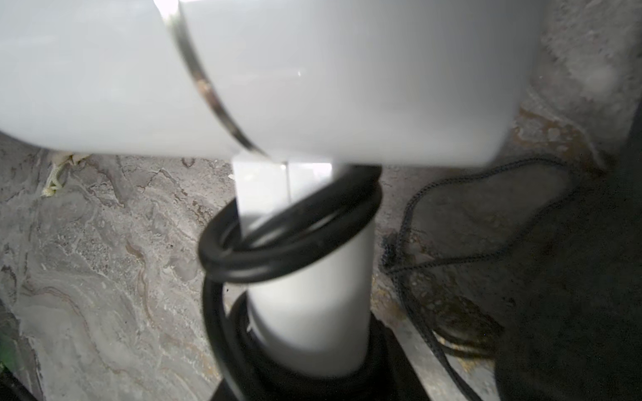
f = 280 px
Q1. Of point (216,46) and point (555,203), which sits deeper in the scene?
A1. point (555,203)

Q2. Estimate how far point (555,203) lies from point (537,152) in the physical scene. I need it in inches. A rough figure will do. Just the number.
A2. 1

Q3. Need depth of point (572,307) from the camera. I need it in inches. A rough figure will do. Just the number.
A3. 3

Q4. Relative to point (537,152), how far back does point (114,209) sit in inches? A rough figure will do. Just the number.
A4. 5

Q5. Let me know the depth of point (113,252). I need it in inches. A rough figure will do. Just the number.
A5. 10

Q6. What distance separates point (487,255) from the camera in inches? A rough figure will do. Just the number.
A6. 5

